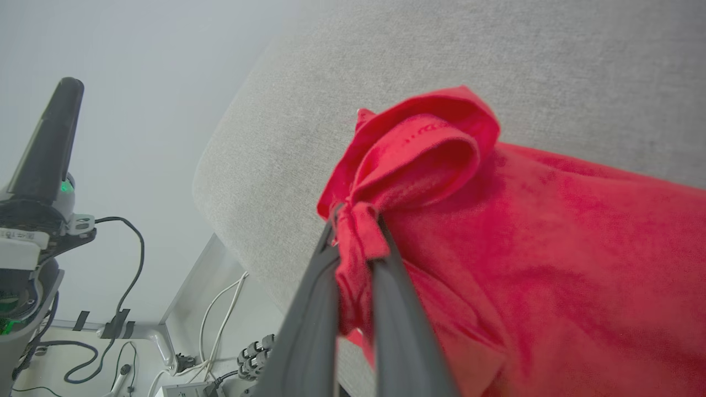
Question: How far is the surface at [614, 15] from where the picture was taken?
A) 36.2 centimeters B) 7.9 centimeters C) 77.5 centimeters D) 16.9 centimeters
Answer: D

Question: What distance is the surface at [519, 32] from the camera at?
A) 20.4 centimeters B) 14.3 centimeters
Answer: A

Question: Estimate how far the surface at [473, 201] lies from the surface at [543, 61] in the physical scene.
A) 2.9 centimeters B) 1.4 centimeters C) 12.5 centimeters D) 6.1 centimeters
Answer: C

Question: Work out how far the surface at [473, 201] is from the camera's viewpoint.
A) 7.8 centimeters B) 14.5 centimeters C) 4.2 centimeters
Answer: B

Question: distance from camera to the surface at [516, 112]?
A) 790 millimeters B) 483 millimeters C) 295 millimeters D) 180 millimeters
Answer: D

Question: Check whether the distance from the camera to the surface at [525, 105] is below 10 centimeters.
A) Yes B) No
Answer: B

